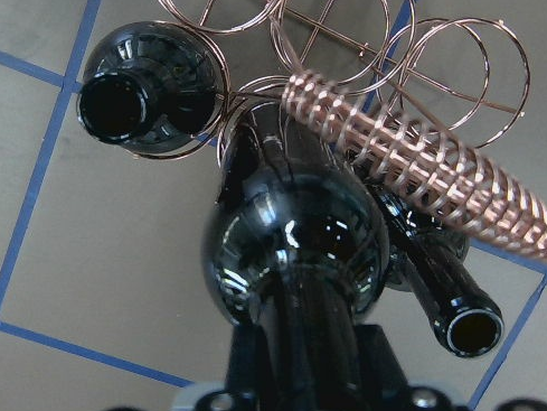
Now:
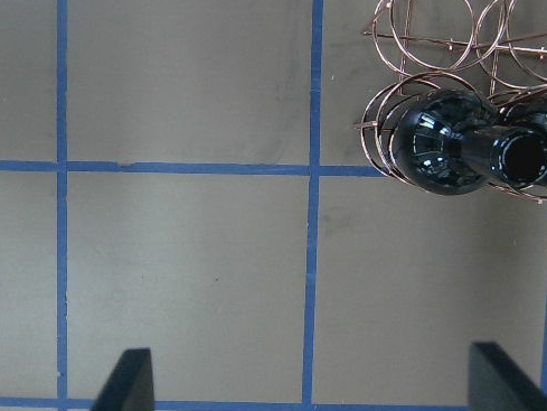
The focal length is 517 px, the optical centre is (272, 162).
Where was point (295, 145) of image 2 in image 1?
[55, 47]
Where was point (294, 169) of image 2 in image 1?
[45, 74]
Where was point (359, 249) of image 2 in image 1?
[93, 185]
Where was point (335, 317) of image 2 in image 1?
[45, 244]
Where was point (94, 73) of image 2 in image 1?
out of view
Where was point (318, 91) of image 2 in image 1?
out of view
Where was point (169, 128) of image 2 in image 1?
out of view
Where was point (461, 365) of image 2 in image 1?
[163, 332]
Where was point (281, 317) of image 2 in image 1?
out of view
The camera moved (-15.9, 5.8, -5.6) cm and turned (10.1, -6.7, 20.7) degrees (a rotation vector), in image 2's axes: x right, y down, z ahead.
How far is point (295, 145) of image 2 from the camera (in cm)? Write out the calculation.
In image 1: (55, 47)
Lens distortion: small
Corrected for the turn = (55, 47) rotated by (-10.1, 6.7, -20.7) degrees = (115, 210)
Shift in x = 115 - 295 = -180 px
Pixels from centre = 115 - 272 = -157 px
Depth = (focal length · move right - pixels from centre · move ahead) / shift = (517 · (-15.9) - (-157) · (-5.6)) / (-180) = (-8220.3 - 879.2) / (-180) = -9099.5 / (-180) = 50.6 cm
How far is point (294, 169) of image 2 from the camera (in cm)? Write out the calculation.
In image 1: (45, 74)
Lens distortion: small
Corrected for the turn = (45, 74) rotated by (-10.1, 6.7, -20.7) degrees = (113, 237)
Shift in x = 113 - 294 = -181 px
Pixels from centre = 113 - 272 = -159 px
Depth = (focal length · move right - pixels from centre · move ahead) / shift = (517 · (-15.9) - (-159) · (-5.6)) / (-181) = (-8220.3 - 890.4) / (-181) = -9110.7 / (-181) = 50.3 cm
